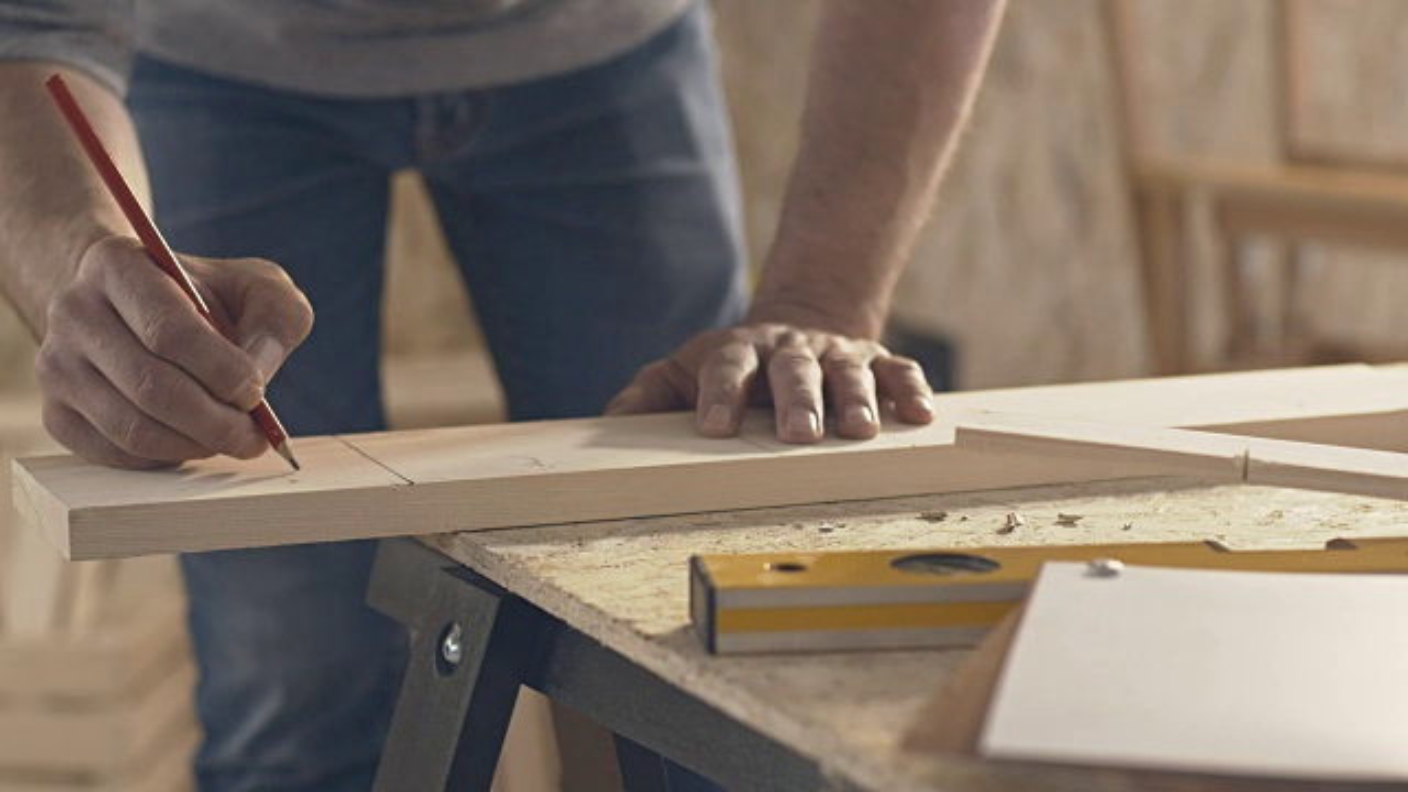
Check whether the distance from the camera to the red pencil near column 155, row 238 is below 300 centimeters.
yes
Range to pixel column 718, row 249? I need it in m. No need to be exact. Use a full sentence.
From the viewpoint of this photo, pixel column 718, row 249 is 1.65 meters away.
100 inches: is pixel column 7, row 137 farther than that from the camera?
no
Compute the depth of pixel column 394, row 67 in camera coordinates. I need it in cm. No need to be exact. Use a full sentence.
The estimated depth of pixel column 394, row 67 from the camera is 157 centimeters.
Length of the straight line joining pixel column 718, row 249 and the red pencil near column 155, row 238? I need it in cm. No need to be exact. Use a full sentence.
Pixel column 718, row 249 and the red pencil near column 155, row 238 are 50 centimeters apart.
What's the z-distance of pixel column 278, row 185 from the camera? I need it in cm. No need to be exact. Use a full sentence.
Pixel column 278, row 185 sits 156 centimeters from the camera.
